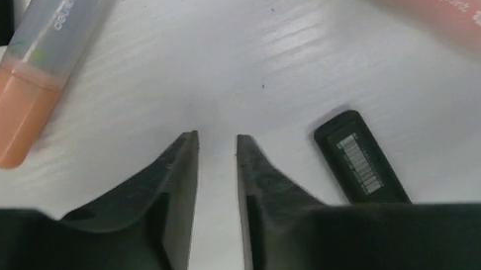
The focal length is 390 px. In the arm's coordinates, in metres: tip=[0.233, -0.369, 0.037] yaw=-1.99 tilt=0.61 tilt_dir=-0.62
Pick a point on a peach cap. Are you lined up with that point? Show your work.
Peach cap: at (18, 102)
Where the gripper would land, going straight down: (210, 118)
Gap right in the image: about -0.073 m
Gap up in the image: about 0.017 m
Image right, in the arm's axes = (cos(yaw), sin(yaw)) = (cos(-1.99), sin(-1.99)) = (-0.407, -0.913)
Image up, in the arm's axes = (-sin(yaw), cos(yaw)) = (0.913, -0.407)
Move = gap right * image right + gap up * image up = -0.073 * (-0.407, -0.913) + 0.017 * (0.913, -0.407) = (0.045, 0.060) m
Goal = tip + move = (0.233, -0.369) + (0.045, 0.060) = (0.278, -0.309) m
Distance to move = sqrt(0.045^2 + 0.060^2) = 0.075 m
Lined up (within 0.02 m)? 0.075 >= 0.02, so no
